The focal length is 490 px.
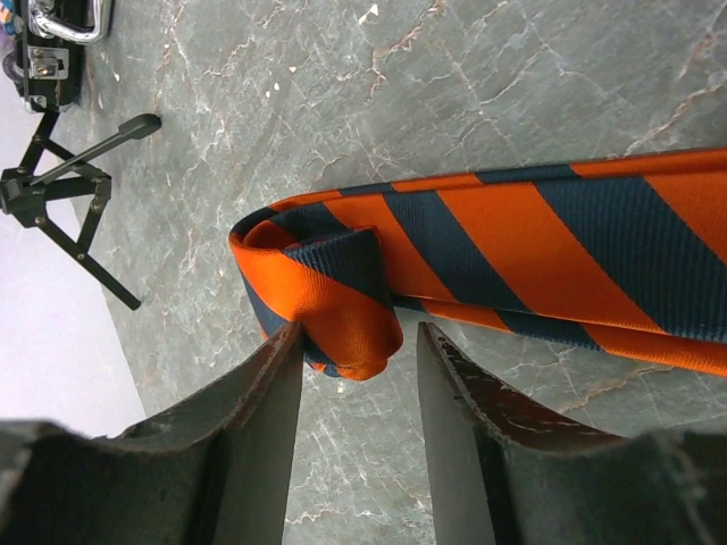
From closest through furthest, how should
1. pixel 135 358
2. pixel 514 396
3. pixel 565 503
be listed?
1. pixel 565 503
2. pixel 514 396
3. pixel 135 358

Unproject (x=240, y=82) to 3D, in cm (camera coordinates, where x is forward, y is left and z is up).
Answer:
(21.6, 5.4, 8.4)

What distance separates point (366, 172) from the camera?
17.3 cm

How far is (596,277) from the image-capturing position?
110 mm

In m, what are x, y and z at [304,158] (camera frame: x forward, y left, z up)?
(0.197, 0.023, 0.046)

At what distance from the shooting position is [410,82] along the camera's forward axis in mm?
149

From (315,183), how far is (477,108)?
8.0 cm

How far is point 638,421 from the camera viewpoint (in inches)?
4.88

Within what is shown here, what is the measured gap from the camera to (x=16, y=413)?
0.497m

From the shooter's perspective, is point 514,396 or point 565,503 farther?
point 514,396

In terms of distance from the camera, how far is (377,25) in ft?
0.500

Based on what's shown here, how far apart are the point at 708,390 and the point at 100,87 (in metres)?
0.390

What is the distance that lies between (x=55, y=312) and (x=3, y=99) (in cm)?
24.0

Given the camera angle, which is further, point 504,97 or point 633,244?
point 504,97

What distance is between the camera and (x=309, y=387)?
24.2 centimetres

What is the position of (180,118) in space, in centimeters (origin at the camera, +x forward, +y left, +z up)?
(26.8, 10.0, 8.4)

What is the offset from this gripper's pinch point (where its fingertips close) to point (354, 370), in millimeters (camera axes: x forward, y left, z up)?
(6, 1, -12)

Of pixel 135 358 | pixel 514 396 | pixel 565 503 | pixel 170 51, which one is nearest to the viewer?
pixel 565 503

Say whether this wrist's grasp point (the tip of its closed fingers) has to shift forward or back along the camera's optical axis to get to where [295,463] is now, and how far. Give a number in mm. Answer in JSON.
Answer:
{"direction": "forward", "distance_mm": 127}

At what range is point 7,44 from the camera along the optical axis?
1.104ft

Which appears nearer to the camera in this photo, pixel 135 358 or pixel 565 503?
pixel 565 503

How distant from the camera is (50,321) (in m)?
0.527

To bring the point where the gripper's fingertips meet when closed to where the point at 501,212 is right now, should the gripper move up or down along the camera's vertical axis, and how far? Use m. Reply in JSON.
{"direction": "up", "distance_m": 0.034}

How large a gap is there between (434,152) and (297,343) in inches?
2.76

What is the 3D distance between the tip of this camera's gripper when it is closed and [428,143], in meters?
0.062

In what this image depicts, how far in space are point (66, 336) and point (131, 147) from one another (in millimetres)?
304

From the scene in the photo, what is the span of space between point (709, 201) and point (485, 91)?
0.062 metres
